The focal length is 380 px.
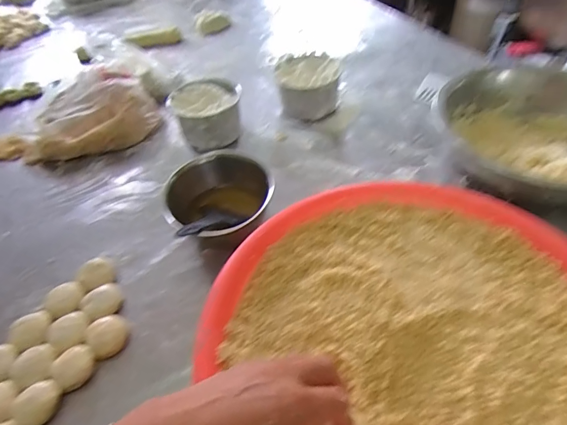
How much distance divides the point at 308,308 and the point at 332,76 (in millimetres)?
564

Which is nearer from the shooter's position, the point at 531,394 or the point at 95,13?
the point at 531,394

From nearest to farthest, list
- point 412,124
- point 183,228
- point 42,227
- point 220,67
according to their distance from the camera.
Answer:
point 183,228 < point 42,227 < point 412,124 < point 220,67

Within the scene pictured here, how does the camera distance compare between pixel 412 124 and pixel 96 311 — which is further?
pixel 412 124

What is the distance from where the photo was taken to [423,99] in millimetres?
873

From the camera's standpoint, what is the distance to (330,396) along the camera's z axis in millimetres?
295

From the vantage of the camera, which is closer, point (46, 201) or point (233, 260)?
point (233, 260)

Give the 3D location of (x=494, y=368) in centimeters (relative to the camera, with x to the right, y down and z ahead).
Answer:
(20.5, 15.1, 37.1)

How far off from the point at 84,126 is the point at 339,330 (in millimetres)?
684

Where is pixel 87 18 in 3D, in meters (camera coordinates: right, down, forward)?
(-0.620, -0.615, 1.212)

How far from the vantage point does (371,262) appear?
0.453 metres

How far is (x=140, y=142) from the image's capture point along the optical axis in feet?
2.750

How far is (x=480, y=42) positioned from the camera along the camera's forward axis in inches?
80.35

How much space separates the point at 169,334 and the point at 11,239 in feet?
1.161

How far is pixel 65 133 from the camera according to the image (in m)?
0.788

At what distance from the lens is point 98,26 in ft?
3.910

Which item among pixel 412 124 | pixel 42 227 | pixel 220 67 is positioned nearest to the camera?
pixel 42 227

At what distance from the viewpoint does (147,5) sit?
1.274 metres

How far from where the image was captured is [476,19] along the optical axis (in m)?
2.004

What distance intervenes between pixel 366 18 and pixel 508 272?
0.977 m

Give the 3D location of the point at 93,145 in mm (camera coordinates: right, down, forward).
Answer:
(-397, -139, 801)

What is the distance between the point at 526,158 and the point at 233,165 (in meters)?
0.513

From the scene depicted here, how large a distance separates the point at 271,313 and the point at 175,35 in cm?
94.3
